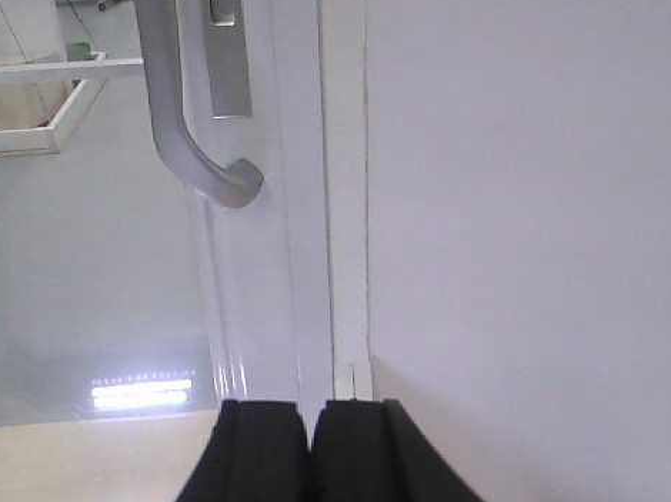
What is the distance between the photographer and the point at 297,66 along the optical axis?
0.471 meters

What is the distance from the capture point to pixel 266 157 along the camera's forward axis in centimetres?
52.6

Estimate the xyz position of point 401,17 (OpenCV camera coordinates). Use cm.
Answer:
(4.9, -17.1, 52.7)

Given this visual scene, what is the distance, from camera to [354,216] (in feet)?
1.824

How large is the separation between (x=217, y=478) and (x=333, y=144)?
0.430m

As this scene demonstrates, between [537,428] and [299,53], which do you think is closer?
[299,53]

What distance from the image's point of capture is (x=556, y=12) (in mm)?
515

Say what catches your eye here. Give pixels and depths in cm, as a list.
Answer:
- handle (164,99): 49.8 cm
- white wall (540,228): 58.4 cm

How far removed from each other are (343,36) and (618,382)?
0.429 meters

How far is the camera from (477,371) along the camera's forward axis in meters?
0.655

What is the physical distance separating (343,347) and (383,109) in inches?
8.44

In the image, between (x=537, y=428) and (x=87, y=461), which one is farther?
(x=87, y=461)

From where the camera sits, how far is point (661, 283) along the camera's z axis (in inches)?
25.17

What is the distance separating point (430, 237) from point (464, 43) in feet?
0.500

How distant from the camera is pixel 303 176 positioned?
51.2cm

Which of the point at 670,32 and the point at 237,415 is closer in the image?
the point at 237,415

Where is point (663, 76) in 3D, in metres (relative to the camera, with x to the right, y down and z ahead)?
(0.247, -0.132, 0.551)

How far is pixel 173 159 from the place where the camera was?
20.30 inches
